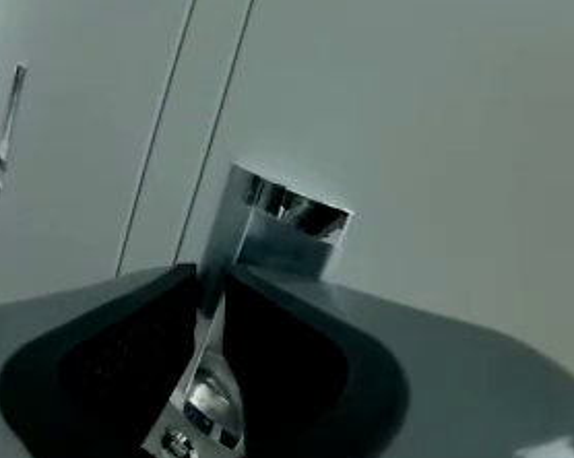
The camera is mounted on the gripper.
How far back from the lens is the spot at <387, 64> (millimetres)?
70 millimetres from the camera.
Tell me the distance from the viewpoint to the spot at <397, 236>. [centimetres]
Somewhere near 8 centimetres.
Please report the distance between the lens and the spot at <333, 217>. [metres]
Approximately 0.10 metres.
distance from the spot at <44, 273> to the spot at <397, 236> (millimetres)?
My estimate is 214 millimetres.
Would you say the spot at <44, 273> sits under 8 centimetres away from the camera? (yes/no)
no
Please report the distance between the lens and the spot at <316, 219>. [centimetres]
It's 10 centimetres away.
